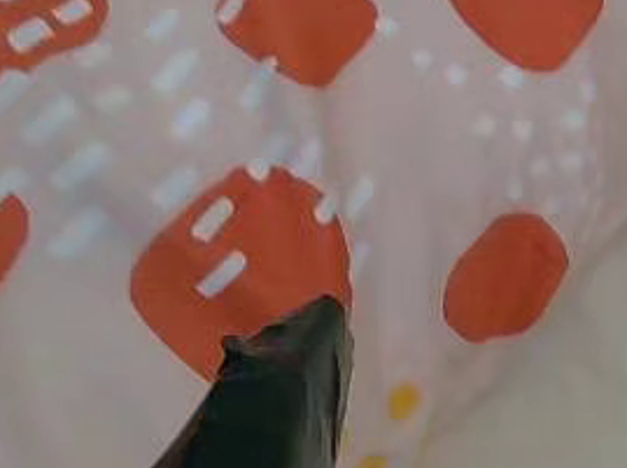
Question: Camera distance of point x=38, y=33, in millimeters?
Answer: 271 millimeters

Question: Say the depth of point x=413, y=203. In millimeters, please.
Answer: 294 millimeters

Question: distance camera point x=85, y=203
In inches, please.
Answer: 10.7 inches

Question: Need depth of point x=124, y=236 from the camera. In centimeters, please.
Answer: 27.2 centimeters

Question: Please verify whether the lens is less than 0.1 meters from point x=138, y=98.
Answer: no

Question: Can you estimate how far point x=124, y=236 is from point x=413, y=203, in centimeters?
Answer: 8.6 centimeters

